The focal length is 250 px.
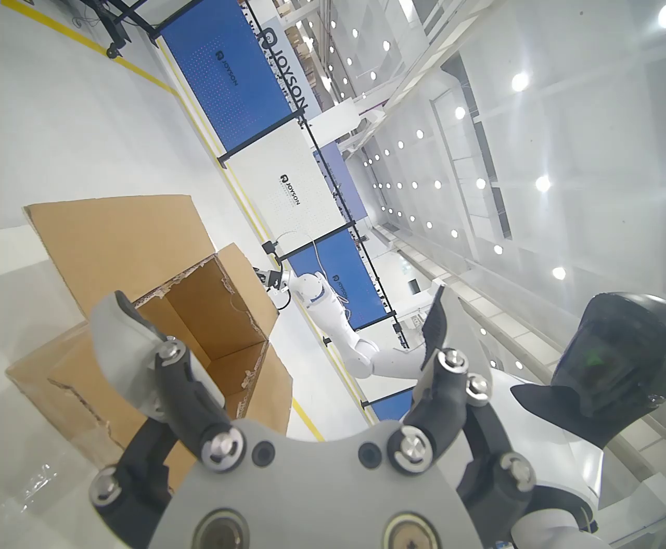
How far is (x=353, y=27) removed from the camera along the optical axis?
5370mm

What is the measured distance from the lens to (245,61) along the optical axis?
262.8cm

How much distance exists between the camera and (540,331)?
190.81 inches

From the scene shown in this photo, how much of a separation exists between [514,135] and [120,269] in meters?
5.592

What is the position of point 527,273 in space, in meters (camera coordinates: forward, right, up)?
(4.839, 4.204, 0.104)

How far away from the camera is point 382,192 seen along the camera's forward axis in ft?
24.175

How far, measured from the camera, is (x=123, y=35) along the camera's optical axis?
1.785 meters

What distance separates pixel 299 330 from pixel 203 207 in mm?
1801

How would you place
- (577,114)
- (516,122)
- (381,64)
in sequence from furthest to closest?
(381,64) → (516,122) → (577,114)

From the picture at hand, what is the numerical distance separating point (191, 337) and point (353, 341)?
467 millimetres

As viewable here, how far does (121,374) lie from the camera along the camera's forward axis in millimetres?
78

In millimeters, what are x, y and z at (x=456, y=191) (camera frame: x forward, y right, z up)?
(5555, 3126, 1982)

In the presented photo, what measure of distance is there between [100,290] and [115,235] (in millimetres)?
71

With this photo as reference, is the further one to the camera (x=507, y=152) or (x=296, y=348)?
(x=507, y=152)

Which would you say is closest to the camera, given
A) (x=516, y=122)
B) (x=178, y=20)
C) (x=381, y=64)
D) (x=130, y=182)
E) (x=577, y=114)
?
(x=130, y=182)

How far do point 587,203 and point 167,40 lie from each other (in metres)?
5.895

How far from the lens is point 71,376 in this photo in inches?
9.61

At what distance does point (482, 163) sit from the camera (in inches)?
186.14

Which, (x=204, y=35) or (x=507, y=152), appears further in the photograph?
(x=507, y=152)

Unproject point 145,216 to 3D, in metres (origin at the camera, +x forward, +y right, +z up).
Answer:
(0.332, -0.235, 0.086)

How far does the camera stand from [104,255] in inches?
10.06

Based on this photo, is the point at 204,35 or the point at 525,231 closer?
the point at 204,35

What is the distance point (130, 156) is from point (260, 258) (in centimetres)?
163.1
